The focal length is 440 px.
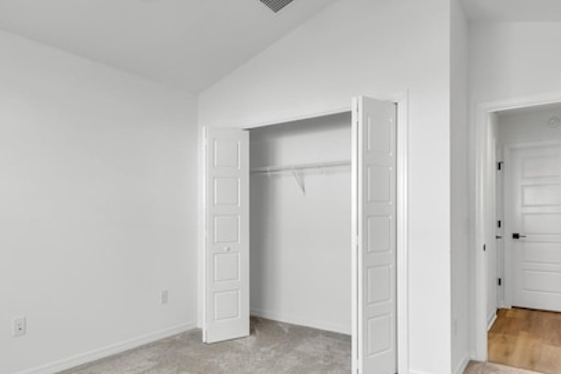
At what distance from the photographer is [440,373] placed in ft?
10.4

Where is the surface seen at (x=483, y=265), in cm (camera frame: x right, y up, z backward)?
(165, -66, -382)

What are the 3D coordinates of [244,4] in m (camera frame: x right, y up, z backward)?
(-0.30, 1.42, -3.48)

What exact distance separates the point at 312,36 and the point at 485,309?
2.74 m

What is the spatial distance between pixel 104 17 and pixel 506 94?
3.18m

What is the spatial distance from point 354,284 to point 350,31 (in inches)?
80.3

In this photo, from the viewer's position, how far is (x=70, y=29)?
122 inches

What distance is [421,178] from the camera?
3.33 metres

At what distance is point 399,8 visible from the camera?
3483 mm

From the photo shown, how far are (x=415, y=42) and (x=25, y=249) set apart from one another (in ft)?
10.7

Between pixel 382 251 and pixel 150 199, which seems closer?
pixel 382 251

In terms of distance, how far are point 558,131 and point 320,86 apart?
3.29 m

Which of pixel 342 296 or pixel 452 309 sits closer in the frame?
pixel 452 309

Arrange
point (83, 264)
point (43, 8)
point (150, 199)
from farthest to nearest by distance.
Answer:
point (150, 199)
point (83, 264)
point (43, 8)

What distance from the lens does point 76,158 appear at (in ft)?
11.1

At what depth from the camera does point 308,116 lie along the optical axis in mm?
3954

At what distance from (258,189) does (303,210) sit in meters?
0.63

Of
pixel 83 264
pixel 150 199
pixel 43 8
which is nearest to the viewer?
pixel 43 8

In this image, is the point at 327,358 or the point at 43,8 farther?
the point at 327,358

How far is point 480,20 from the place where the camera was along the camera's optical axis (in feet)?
12.6

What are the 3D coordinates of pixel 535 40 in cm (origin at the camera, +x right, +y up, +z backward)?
(194, 112, -368)

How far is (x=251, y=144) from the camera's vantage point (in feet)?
16.7

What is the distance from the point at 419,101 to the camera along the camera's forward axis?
336cm
